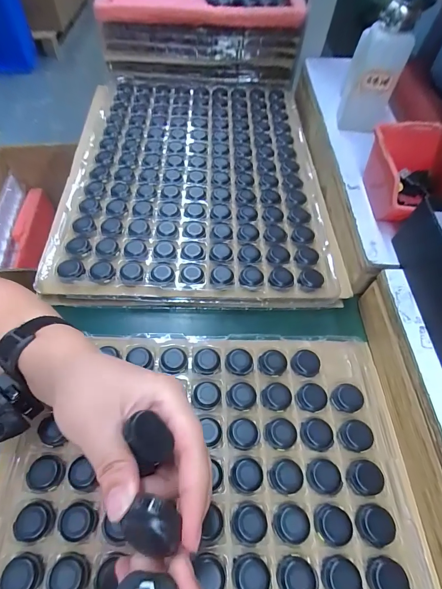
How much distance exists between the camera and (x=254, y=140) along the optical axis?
54.7 cm

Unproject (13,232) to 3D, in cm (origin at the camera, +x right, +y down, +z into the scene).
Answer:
(-52.2, -15.0, 73.9)

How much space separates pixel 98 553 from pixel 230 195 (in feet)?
1.450

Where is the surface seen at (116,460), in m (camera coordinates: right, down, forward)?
(-0.053, 0.085, 0.139)

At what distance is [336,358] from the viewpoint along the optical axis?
33.5cm

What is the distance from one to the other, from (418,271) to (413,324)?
6.5cm

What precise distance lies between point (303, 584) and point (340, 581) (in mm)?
31

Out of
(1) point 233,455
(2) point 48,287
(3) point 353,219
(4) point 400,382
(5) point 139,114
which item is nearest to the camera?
(1) point 233,455

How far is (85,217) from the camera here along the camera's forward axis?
410 mm

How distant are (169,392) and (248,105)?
1.948 ft

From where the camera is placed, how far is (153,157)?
0.501 metres

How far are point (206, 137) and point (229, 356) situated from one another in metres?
0.392

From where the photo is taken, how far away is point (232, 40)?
0.622m

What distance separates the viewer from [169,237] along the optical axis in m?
0.405

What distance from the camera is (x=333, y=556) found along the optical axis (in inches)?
8.97

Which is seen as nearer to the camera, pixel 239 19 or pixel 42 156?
pixel 239 19

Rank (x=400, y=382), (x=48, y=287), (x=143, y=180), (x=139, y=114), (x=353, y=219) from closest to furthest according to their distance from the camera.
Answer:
1. (x=400, y=382)
2. (x=48, y=287)
3. (x=353, y=219)
4. (x=143, y=180)
5. (x=139, y=114)

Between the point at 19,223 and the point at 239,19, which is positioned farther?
the point at 19,223

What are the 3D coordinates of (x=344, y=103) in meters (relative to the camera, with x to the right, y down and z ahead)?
(0.171, -0.262, 0.476)

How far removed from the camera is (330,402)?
0.306 m

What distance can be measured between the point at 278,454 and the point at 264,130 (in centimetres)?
51.2

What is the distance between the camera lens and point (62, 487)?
0.236m

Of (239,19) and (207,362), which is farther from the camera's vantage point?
(239,19)
